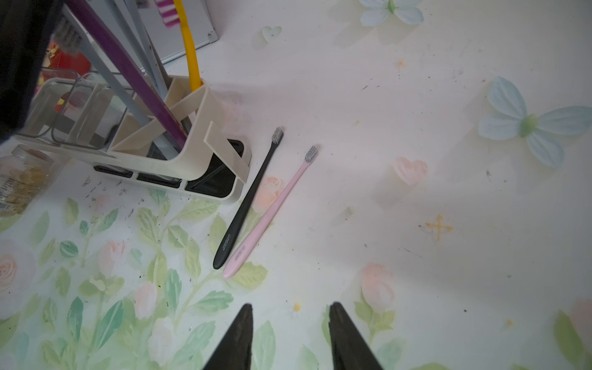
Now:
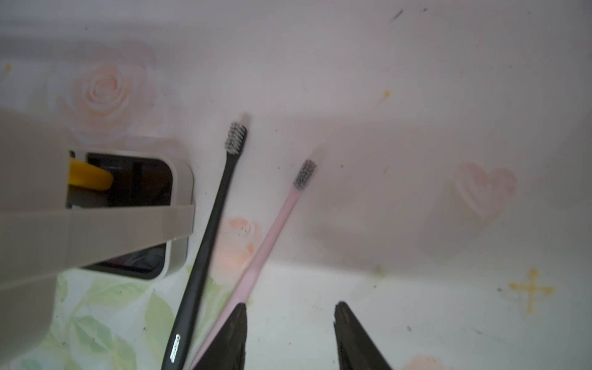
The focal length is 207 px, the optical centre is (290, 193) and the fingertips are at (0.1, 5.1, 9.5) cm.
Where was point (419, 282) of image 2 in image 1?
[372, 218]
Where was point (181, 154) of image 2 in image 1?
[247, 143]
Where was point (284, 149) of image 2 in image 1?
[302, 143]
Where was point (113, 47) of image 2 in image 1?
[222, 93]
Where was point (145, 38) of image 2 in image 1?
[239, 90]
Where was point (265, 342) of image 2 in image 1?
[278, 247]
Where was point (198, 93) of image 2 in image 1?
[261, 115]
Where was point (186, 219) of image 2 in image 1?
[245, 173]
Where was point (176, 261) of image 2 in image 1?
[236, 194]
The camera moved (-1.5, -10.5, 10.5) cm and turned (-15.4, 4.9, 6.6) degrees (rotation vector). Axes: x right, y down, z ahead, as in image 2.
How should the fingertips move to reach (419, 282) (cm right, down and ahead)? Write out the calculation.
Same point in image 1: (372, 218)
Lens distortion: small
Without the rotation = (372, 218) rotated by (15.4, -4.9, -6.6) degrees = (352, 154)
Disparity in y = 154 - 282 = -128 px
Pixels from centre = 154 - 193 = -39 px
Depth = (focal length * move down - pixels from centre * move ahead) / disparity = (207 * (-10.5) - (-39) * 10.5) / (-128) = (-2173.5 - (-409.5)) / (-128) = -1764 / (-128) = 13.8 cm
Right of the camera ≈ 8.6 cm
Down from the camera ≈ 5.5 cm
From the fingertips = (right, down, depth) - fingertips = (8.6, 5.5, 13.8) - (0.1, 5.1, 9.5) = (8.5, 0.4, 4.3) cm
Is that point where the fingertips would close? no
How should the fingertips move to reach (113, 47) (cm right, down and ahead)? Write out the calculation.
Same point in image 1: (222, 93)
Lens distortion: small
Without the rotation = (222, 93) rotated by (15.4, -4.9, -6.6) degrees = (169, 18)
Disparity in x = 169 - 113 = 56 px
Pixels from centre = 169 - 290 = -121 px
Depth = (focal length * move right - pixels from centre * move ahead) / disparity = (207 * (-1.5) - (-121) * 10.5) / 56 = (-310.5 - (-1270.5)) / 56 = 960 / 56 = 17.1 cm
Right of the camera ≈ -14.6 cm
Down from the camera ≈ -11.2 cm
From the fingertips = (right, down, depth) - fingertips = (-14.6, -11.2, 17.1) - (0.1, 5.1, 9.5) = (-14.7, -16.3, 7.6) cm
Is that point where the fingertips would close? no
